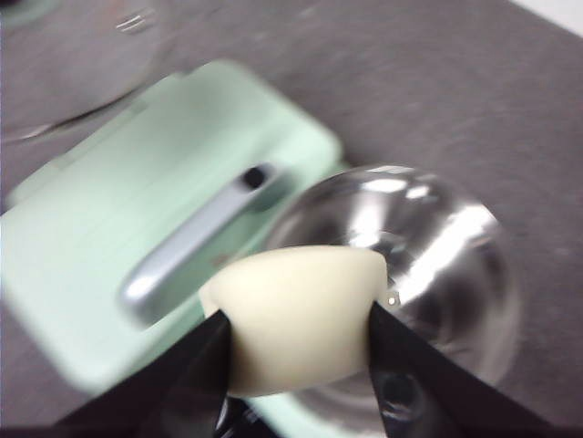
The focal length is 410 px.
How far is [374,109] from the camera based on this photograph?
470 millimetres

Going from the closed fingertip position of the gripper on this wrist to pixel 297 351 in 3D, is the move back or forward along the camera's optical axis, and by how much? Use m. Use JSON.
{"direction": "back", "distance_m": 0.019}

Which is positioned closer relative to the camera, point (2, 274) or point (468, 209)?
point (468, 209)

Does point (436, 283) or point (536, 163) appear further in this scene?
point (536, 163)

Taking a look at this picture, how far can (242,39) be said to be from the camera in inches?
20.21

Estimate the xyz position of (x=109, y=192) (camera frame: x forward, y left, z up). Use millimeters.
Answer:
(324, 148, 20)

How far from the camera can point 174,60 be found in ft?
1.63

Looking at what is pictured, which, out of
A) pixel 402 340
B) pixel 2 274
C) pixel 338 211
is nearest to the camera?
pixel 402 340

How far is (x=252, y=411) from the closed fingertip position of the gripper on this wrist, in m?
0.20

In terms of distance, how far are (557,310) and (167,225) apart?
13.73 inches

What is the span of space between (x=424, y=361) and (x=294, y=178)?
253 millimetres

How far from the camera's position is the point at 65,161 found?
34.1cm

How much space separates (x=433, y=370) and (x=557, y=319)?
1.181 ft

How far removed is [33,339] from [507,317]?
1.236 feet

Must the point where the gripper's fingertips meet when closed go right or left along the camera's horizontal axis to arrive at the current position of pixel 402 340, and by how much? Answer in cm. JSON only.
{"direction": "right", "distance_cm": 2.3}

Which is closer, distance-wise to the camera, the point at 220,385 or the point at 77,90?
the point at 220,385

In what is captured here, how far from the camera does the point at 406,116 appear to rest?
1.528 ft

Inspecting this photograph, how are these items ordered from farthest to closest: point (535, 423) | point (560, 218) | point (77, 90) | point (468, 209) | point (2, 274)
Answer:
point (77, 90), point (560, 218), point (2, 274), point (468, 209), point (535, 423)

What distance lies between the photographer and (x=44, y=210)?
1.037ft

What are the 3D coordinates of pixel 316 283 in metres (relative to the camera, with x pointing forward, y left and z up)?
(0.109, -0.005, -0.018)

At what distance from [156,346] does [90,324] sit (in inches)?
1.84

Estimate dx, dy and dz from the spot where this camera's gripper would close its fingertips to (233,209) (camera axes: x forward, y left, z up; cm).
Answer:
(15.2, 4.5, 3.5)

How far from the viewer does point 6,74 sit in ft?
1.60

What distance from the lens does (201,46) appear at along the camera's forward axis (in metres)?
0.51

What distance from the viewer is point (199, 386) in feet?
0.29

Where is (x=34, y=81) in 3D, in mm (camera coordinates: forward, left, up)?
(482, 310, 159)

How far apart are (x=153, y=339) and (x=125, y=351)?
0.73 inches
